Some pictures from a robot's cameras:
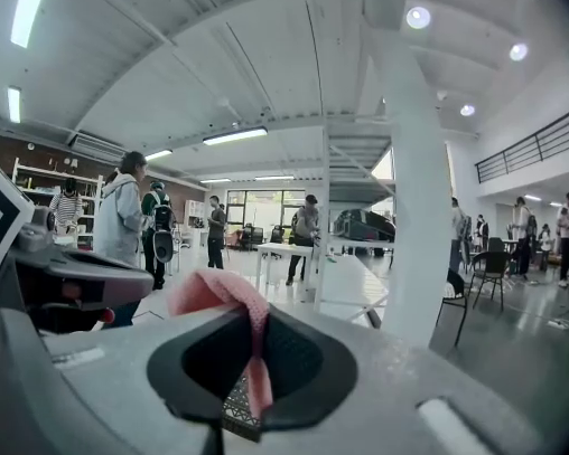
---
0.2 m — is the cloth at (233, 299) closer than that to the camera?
Yes
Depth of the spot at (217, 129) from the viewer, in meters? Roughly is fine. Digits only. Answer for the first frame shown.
2.8
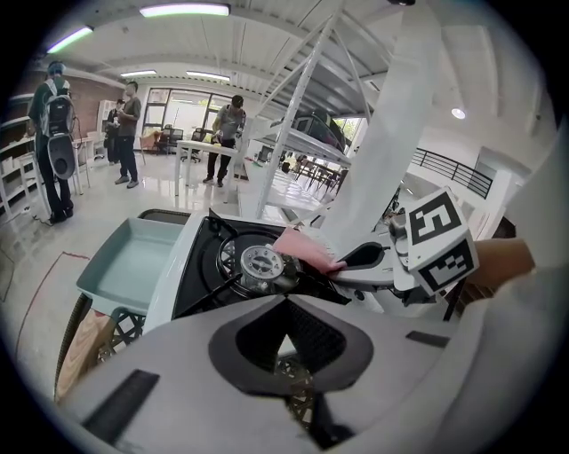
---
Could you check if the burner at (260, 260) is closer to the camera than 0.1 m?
No
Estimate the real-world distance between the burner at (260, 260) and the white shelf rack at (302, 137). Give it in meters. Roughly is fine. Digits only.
0.7
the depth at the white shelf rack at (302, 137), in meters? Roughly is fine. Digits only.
0.6
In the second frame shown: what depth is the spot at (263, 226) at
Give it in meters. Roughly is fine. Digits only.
0.3
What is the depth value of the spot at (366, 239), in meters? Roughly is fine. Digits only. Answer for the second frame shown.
0.2
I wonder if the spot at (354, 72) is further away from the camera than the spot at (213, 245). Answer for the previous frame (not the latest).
No
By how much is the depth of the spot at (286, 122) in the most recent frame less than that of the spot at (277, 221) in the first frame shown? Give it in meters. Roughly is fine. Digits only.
4.3
